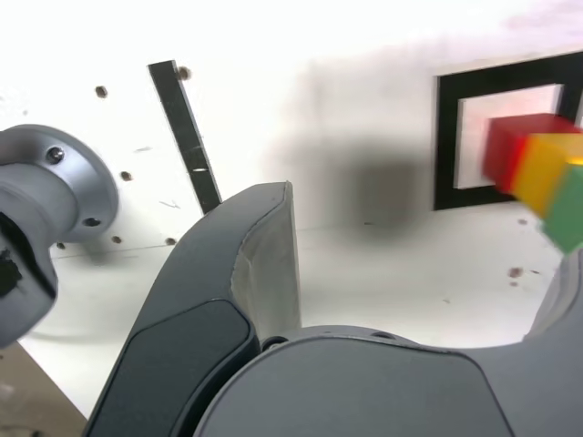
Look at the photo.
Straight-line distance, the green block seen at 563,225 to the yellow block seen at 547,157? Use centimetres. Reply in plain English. The Euclidean distance from the green block seen at 563,225 to the yellow block seen at 547,157 measures 4.0 cm.
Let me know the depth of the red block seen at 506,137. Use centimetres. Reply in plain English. The photo places the red block seen at 506,137 at a depth of 22.7 cm.
